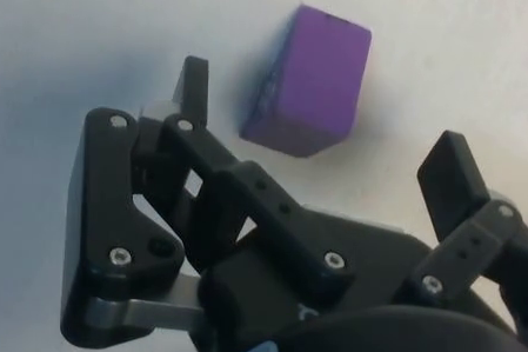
The width of the block is 1.4 inches.
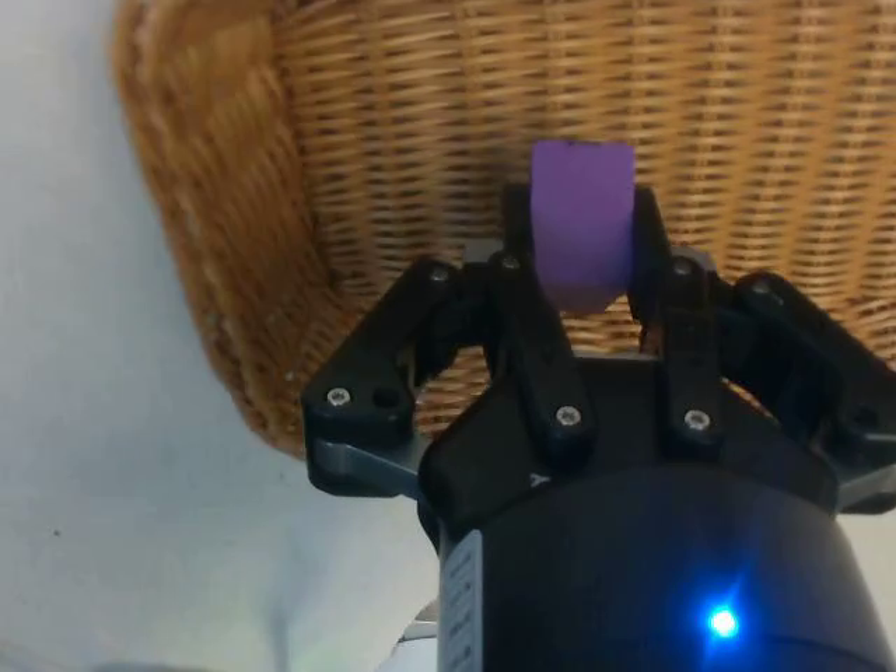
The width of the purple triangular block is 1.0 inches.
